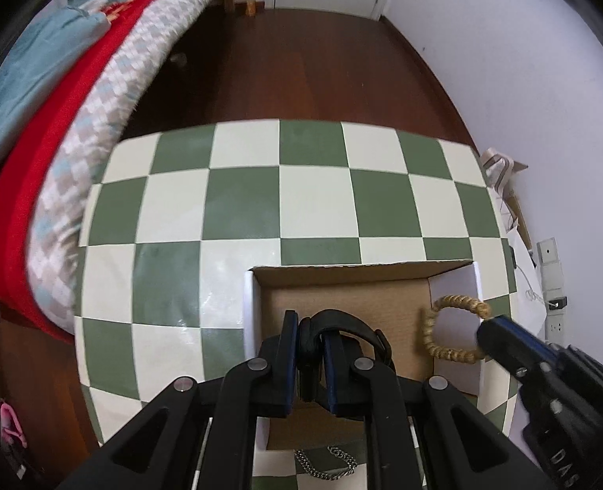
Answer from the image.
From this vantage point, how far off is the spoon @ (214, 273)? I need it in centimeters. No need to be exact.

I can't find the spoon in this picture.

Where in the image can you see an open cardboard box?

(346, 294)

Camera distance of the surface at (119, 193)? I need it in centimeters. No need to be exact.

~21 cm

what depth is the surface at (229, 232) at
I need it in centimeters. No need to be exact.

~22 cm

